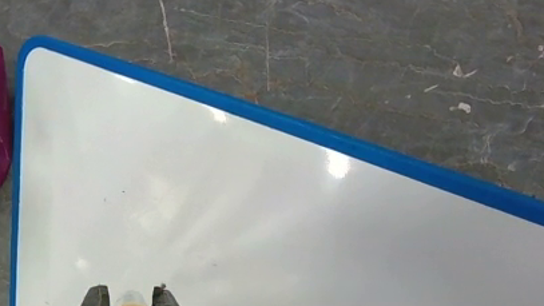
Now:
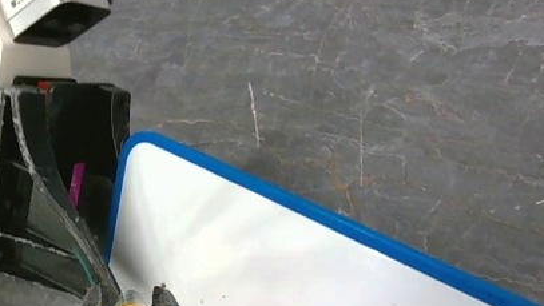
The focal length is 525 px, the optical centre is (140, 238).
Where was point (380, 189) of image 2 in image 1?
[286, 91]
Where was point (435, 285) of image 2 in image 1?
[300, 144]
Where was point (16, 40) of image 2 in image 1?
moved
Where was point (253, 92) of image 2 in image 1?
[164, 9]
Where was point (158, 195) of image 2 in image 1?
[55, 99]
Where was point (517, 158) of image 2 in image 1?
[409, 49]
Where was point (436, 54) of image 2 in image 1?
out of view
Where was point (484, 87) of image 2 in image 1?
out of view
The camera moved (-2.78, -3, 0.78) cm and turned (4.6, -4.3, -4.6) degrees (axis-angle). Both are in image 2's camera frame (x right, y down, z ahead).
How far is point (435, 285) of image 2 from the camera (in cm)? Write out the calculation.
Match in image 1: (300, 144)
Lens distortion: small
Without the rotation = (300, 144) rotated by (-4.6, 4.3, 4.6) degrees = (348, 200)
Disparity in x = 348 - 435 = -87 px
Pixels from centre = 348 - 140 = 208 px
Depth = (focal length · move right - pixels from centre · move ahead) / disparity = (525 · (-2.78) - 208 · 0.78) / (-87) = (-1459.5 - 162.24) / (-87) = -1621.74 / (-87) = 18.6 cm
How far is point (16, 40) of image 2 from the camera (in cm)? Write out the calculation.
Match in image 1: it moved, so can't triangulate
Depth by eye ≈ 26.0 cm
